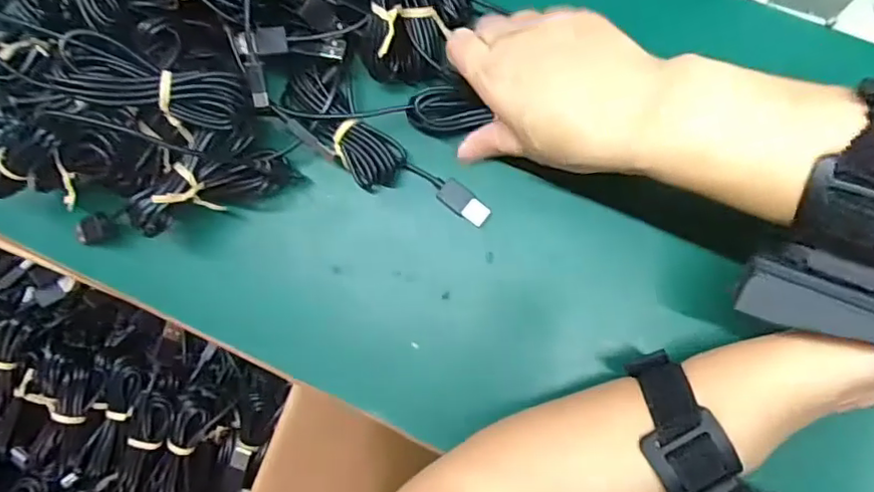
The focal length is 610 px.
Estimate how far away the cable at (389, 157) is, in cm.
35.2
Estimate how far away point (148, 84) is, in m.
0.303
